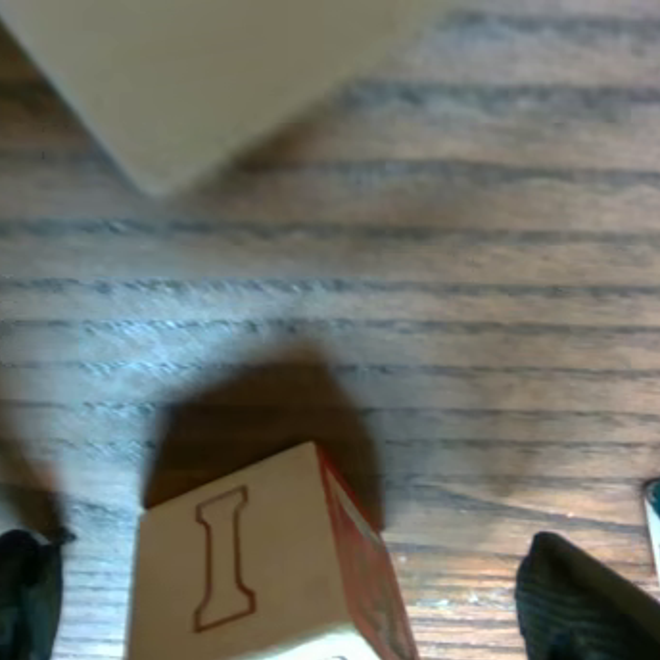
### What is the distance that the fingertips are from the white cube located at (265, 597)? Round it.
Around 2 cm.

